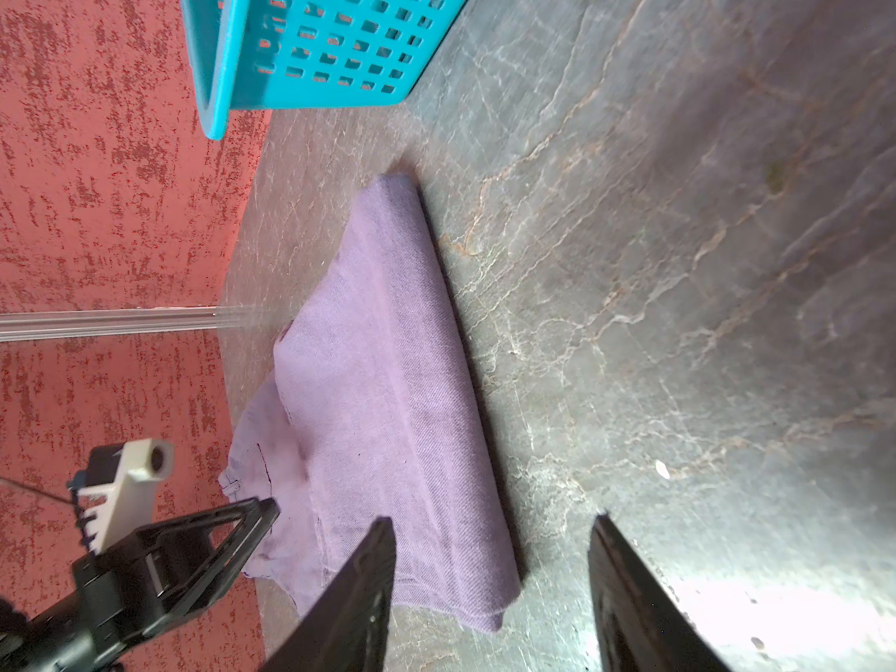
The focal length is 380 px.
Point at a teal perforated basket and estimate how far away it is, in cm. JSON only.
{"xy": [278, 54], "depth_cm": 16.8}
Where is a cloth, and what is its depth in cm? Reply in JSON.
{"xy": [360, 439], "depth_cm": 30.7}
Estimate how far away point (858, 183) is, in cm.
10.0
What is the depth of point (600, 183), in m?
0.152
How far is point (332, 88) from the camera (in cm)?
20.1
